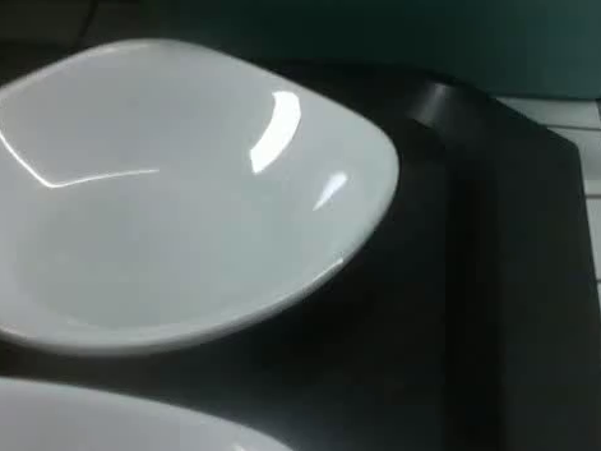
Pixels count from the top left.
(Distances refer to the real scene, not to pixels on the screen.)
(1) What's the as-the-crow-flies distance from point (234, 28) to point (324, 67)? Tell me briefly.
Solution: Just about 1.4 inches.
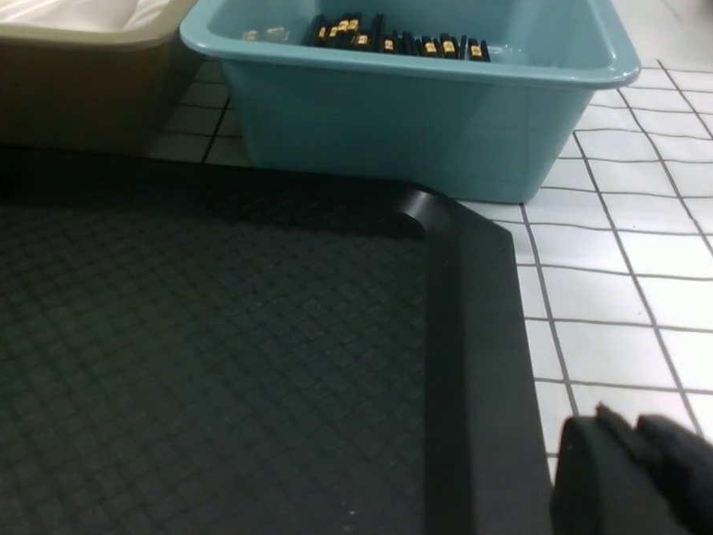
(2) What's the as-the-crow-flies distance from point (180, 349) to point (500, 174)? Tell me briefly.
Solution: Just about 8.2 inches.
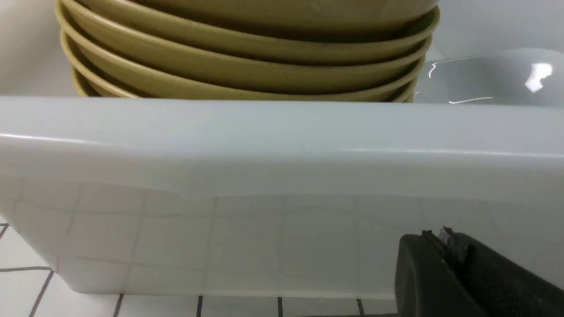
(3) What's the as-the-crow-flies distance from point (0, 206) to point (448, 206)? Tell me briefly.
Solution: Just about 6.9 inches.
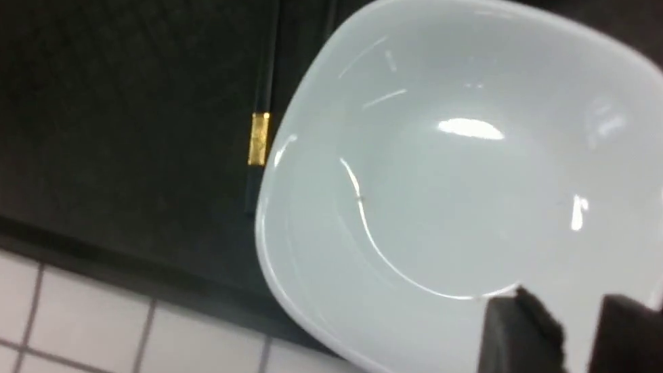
(4) What's the as-the-crow-flies distance from point (658, 306) to point (329, 231)? Tell me briefly.
Solution: Just about 4.4 inches.
